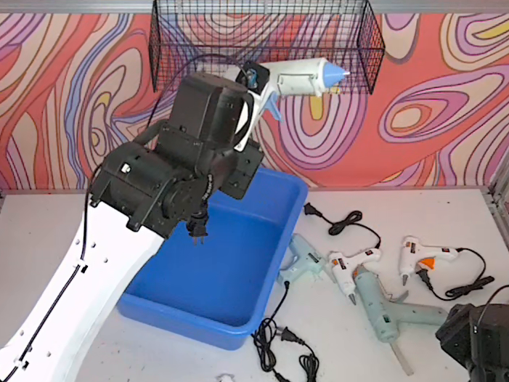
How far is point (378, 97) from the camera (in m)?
1.10
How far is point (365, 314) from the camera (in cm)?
101.8
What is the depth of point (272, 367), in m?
0.95
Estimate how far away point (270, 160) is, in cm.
121.6
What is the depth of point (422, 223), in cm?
119.0
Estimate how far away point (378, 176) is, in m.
1.24
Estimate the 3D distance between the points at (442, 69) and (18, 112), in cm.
85.8
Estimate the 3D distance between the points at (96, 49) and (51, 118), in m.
0.19
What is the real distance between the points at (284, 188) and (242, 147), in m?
0.48
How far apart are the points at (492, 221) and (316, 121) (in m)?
0.46
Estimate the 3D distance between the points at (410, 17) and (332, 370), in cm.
65.7
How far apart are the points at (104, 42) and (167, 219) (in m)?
0.65
